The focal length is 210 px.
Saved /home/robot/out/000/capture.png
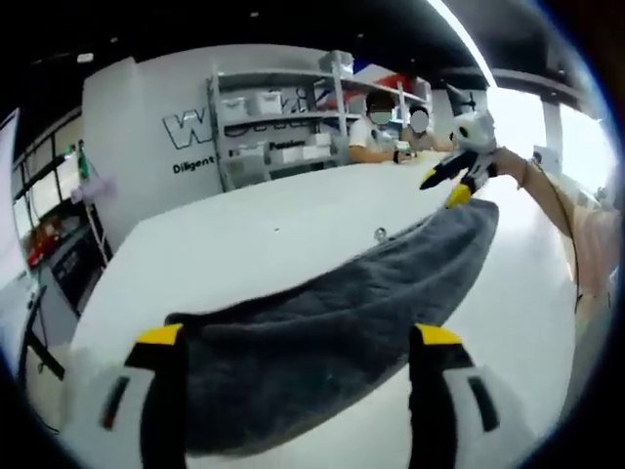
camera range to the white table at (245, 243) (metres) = 0.39
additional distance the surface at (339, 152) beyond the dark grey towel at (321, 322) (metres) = 1.50
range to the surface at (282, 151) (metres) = 2.13
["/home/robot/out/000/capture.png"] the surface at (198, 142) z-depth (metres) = 2.01
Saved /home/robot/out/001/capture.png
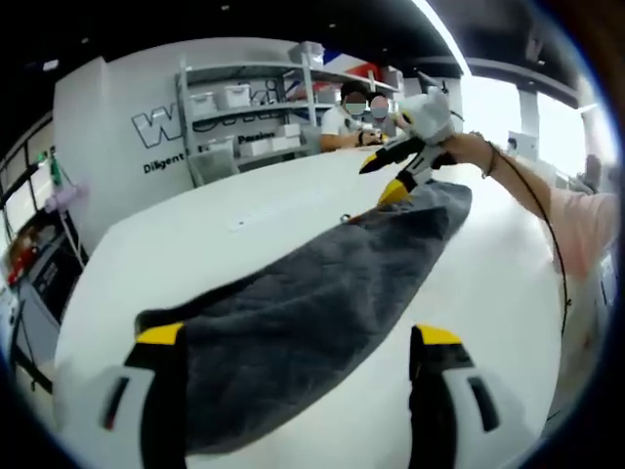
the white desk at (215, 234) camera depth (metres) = 0.38
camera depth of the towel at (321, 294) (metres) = 0.20
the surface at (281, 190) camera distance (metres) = 0.59
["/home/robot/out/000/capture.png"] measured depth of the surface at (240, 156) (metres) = 1.30
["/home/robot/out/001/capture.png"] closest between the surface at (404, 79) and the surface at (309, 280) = surface at (309, 280)
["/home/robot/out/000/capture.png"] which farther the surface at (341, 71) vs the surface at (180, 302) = surface at (341, 71)
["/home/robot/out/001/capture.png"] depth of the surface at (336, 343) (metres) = 0.15
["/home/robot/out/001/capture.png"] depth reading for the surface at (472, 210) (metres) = 0.36
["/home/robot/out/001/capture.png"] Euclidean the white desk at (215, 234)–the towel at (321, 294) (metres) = 0.28
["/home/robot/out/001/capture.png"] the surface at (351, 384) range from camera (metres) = 0.13
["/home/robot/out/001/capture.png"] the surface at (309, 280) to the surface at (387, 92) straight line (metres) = 5.45
